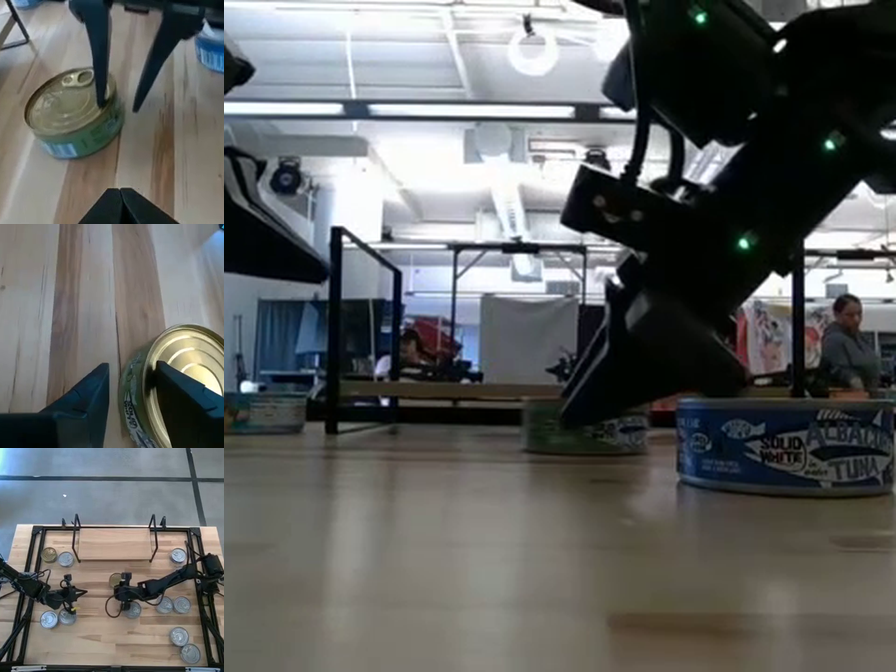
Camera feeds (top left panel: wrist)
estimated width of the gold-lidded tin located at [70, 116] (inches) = 3.0
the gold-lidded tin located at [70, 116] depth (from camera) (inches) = 10.0
